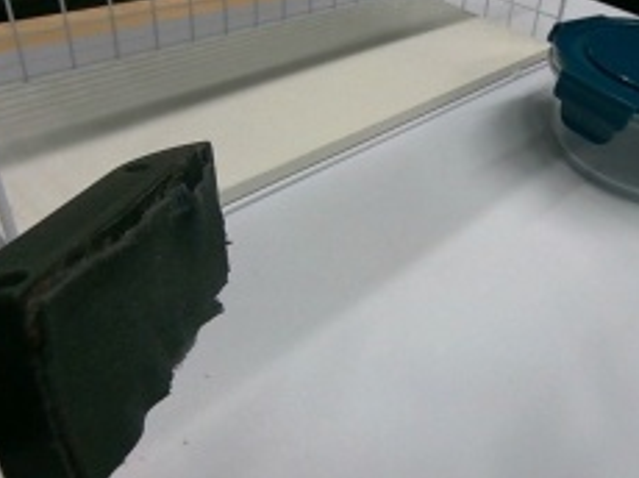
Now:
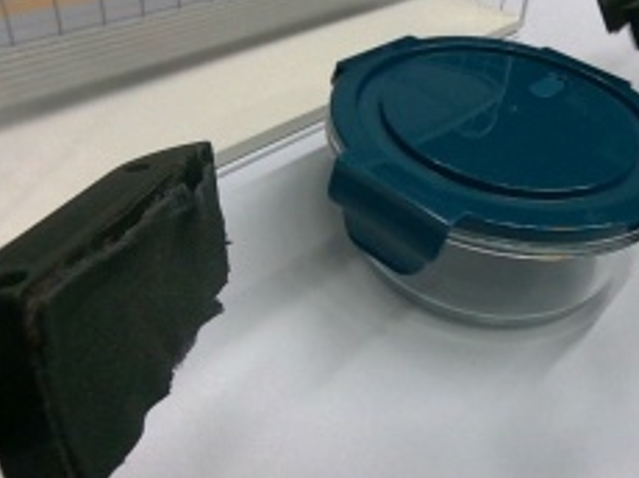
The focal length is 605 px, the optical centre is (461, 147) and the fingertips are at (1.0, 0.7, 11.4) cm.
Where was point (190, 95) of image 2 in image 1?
[238, 117]
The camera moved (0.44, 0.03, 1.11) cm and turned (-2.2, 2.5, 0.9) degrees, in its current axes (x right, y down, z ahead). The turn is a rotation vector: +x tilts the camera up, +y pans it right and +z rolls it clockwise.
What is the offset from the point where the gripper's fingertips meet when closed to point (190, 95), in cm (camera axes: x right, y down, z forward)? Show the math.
Same point in image 1: (238, 117)
Lens distortion: small, but the parallax is too slight for a reliable depth
Depth ≈ 32.5 cm
Right of the camera = (x - centre x) × depth / focal length = (190 - 461) × 32.5 / 605 = -14.6 cm
Down from the camera = (y - centre y) × depth / focal length = (95 - 147) × 32.5 / 605 = -2.8 cm
From the fingertips = (right, down, depth) - fingertips = (-14.6, -2.8, 32.5) - (1.0, 0.7, 11.4) = (-15.6, -3.5, 21.1) cm
Would the fingertips close on that exact spot? no
